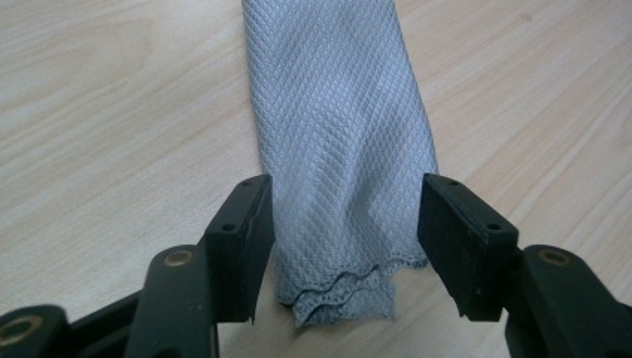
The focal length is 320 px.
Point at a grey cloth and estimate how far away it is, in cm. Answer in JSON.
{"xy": [348, 149], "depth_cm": 12.5}
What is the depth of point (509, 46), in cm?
17.3
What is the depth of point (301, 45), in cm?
14.1
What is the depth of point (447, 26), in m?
0.173
